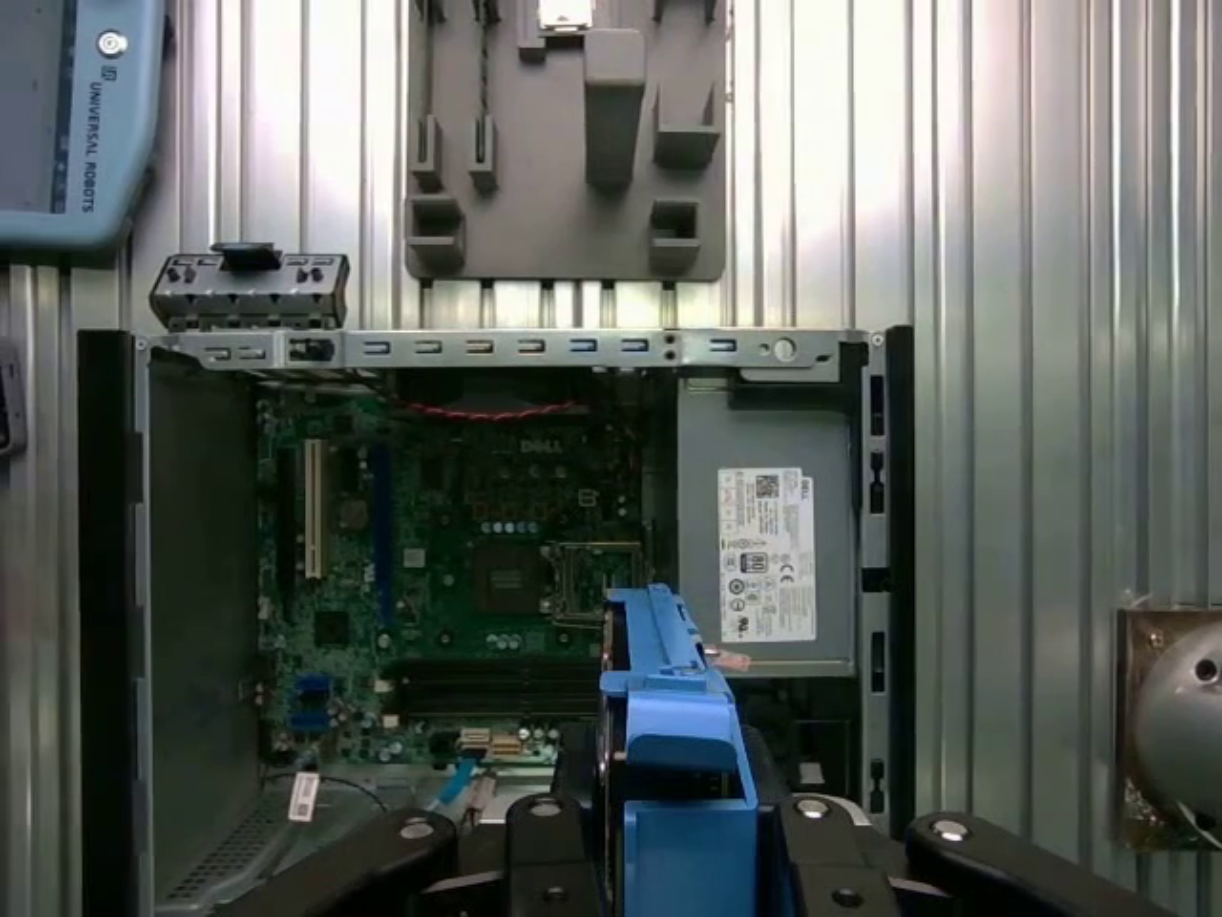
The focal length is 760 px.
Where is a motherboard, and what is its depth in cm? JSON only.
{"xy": [443, 549], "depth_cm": 47.3}
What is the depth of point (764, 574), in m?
0.34
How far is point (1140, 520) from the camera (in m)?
0.50
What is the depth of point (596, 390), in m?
0.34
